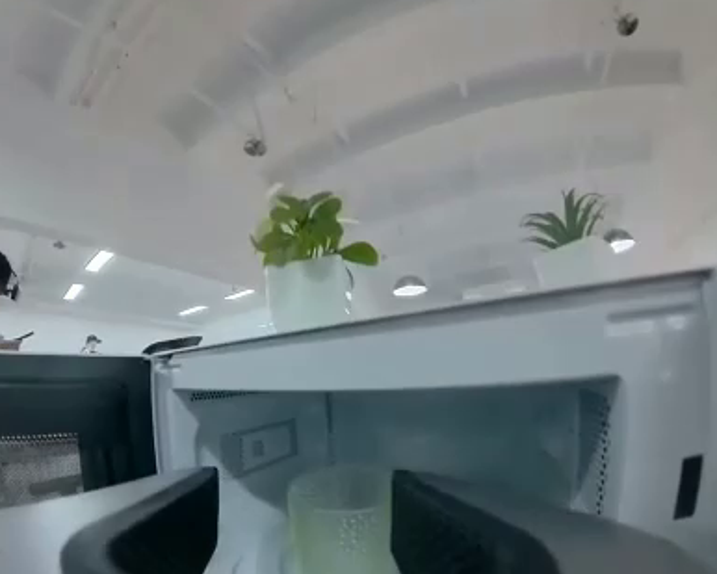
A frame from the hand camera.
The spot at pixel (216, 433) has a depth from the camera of 224 mm.
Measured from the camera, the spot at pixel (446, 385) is 108 mm away.
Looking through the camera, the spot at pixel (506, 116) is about 2998 mm away.
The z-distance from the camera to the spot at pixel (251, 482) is 250 mm.
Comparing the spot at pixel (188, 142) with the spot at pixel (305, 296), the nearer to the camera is the spot at pixel (305, 296).
